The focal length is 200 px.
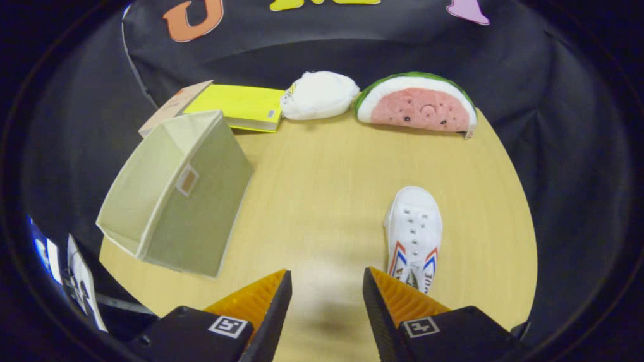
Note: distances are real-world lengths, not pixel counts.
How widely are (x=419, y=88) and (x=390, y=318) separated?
1.442 feet

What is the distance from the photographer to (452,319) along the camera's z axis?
55mm

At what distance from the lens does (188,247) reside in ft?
0.745

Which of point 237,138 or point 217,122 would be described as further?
point 237,138

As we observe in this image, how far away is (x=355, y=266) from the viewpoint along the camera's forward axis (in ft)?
0.870

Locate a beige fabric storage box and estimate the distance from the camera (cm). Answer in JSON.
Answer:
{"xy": [176, 193], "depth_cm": 21.7}

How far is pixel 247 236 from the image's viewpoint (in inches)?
12.16

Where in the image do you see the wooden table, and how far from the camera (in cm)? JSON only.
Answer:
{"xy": [324, 197], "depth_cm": 34.4}

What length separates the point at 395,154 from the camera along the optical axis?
15.54 inches

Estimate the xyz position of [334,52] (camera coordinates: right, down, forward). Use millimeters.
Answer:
(33, -485, 534)

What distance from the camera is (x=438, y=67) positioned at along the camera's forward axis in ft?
1.647

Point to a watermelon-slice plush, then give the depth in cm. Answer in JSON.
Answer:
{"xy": [418, 103], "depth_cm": 36.4}

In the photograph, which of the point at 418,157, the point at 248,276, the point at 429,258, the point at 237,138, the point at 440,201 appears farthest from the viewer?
the point at 237,138

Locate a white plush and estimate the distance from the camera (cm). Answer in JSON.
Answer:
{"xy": [319, 95], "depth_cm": 41.6}

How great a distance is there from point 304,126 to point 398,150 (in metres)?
0.227

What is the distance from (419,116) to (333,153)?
21.2 cm

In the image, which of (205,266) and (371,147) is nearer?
(205,266)

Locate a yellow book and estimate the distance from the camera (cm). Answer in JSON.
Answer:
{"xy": [239, 107], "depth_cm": 46.8}

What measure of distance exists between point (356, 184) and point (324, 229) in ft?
0.359

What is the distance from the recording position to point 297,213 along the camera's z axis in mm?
329

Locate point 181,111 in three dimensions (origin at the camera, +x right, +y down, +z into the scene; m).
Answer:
(-0.399, -0.230, 0.438)

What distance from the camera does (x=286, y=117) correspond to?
0.473 meters
